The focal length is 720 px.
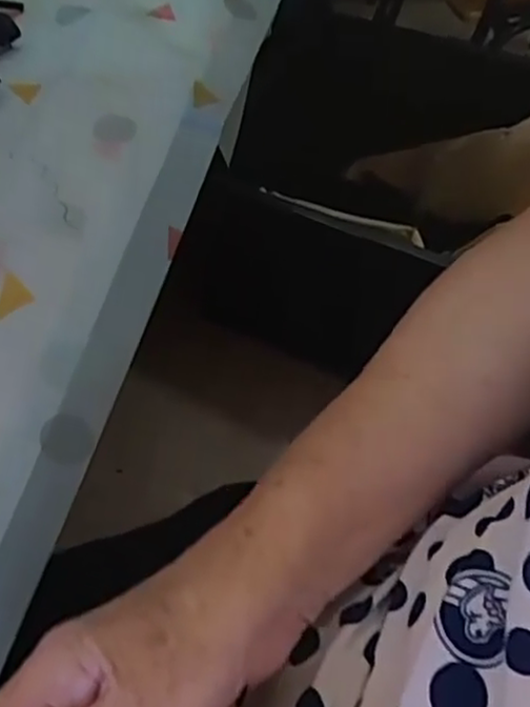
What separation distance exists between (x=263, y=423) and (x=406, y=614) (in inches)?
29.74

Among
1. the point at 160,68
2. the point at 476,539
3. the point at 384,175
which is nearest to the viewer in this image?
the point at 476,539

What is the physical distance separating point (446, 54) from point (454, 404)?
89.9cm

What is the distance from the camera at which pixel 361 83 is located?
1083 mm

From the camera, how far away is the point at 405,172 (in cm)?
120.9

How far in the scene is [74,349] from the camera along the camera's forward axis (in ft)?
1.304

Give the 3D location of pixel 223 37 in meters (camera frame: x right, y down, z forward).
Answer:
(-0.035, -0.265, 0.586)

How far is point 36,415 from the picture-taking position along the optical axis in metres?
0.374

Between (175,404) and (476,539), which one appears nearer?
(476,539)

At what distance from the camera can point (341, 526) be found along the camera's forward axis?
0.279m

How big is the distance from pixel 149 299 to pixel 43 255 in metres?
0.070

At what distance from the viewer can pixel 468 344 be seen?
299mm

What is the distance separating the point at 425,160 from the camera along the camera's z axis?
1.184m

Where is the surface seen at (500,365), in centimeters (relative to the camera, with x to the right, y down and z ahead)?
(9.2, 0.4, 29.8)

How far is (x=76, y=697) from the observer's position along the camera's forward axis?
251 mm

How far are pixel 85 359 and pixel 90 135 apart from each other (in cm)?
18.2

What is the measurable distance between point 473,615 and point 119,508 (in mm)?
762

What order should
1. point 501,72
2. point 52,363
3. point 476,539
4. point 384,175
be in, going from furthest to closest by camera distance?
point 384,175 → point 501,72 → point 52,363 → point 476,539

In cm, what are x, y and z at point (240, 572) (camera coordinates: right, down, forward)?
(-0.9, 7.5, 25.6)

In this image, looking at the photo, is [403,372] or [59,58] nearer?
[403,372]

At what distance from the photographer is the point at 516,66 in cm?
109.7

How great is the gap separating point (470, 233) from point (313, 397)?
13.75 inches

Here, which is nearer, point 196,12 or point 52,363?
point 52,363
